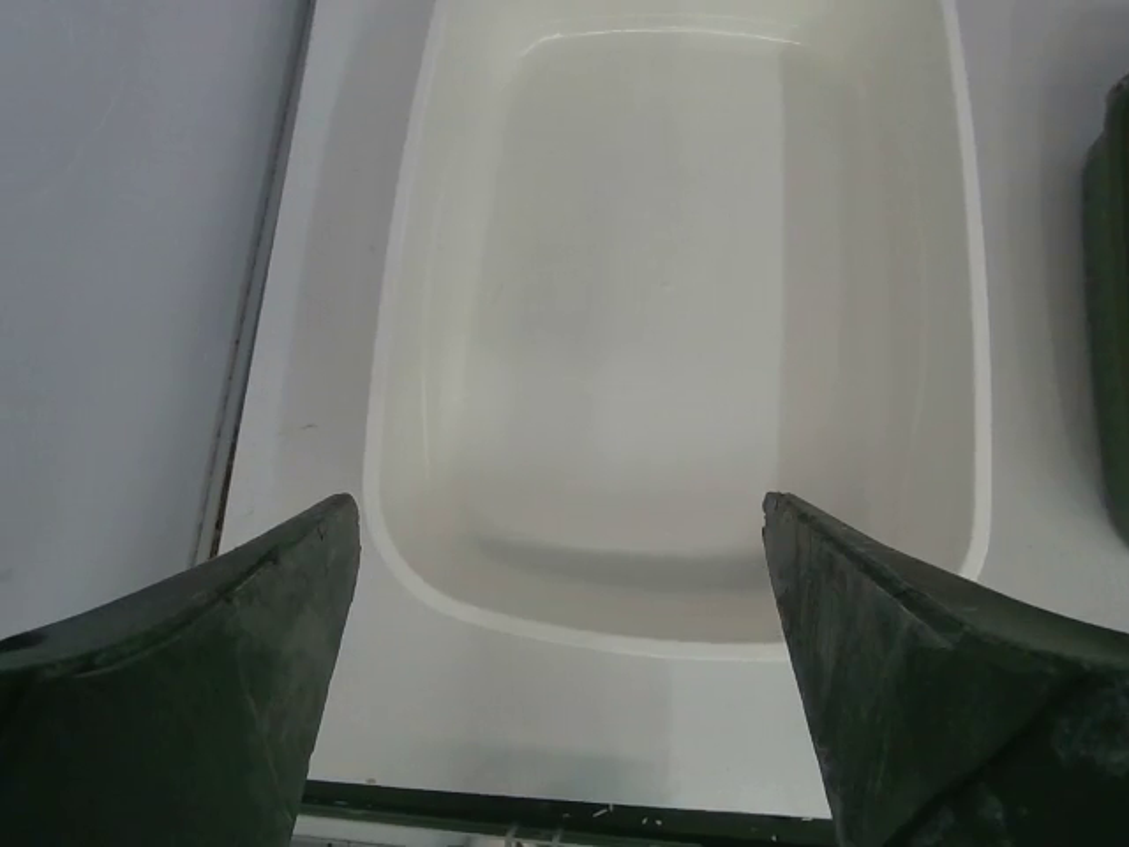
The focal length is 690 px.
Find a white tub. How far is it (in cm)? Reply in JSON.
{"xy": [683, 274], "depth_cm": 47.3}
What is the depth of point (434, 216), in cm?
44.6
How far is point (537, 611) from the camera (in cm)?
36.5
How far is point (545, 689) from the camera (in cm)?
41.9
